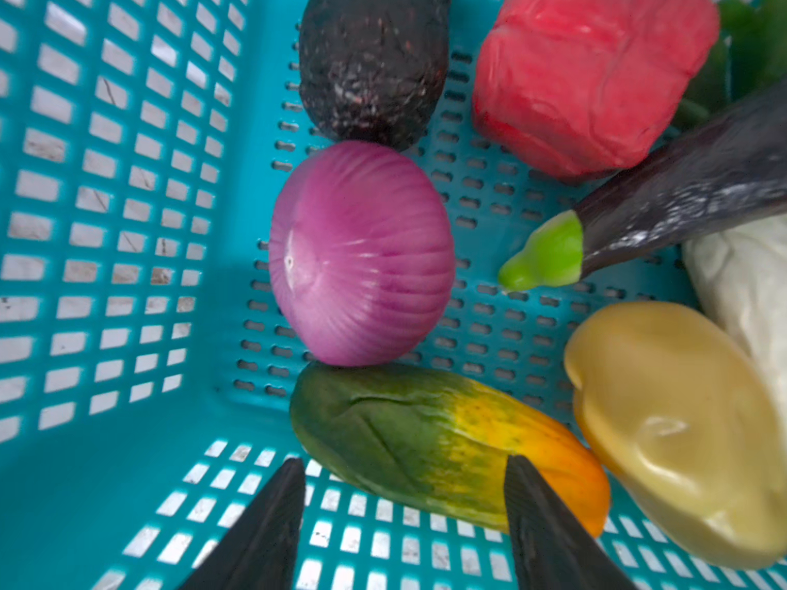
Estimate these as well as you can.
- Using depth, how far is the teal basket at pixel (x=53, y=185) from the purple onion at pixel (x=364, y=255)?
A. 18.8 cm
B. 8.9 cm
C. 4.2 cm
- B. 8.9 cm
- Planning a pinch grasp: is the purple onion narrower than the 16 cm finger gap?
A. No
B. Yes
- B. Yes
